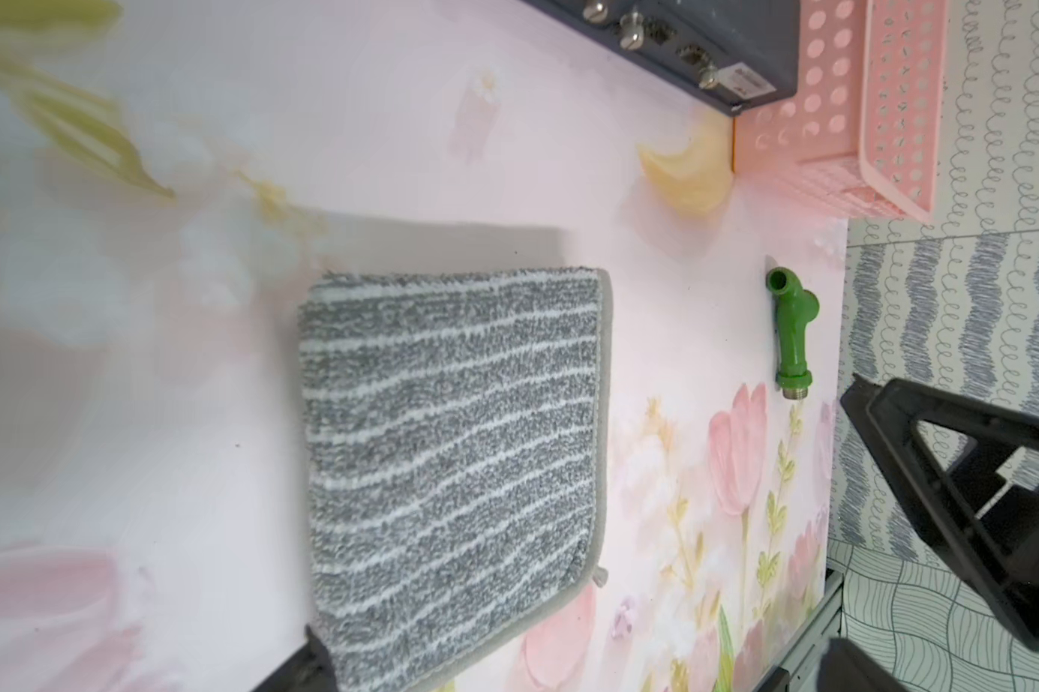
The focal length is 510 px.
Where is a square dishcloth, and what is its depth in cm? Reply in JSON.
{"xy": [453, 370], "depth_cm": 17.1}
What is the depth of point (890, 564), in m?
0.613
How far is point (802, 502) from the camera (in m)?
0.512
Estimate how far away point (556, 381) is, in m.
0.209
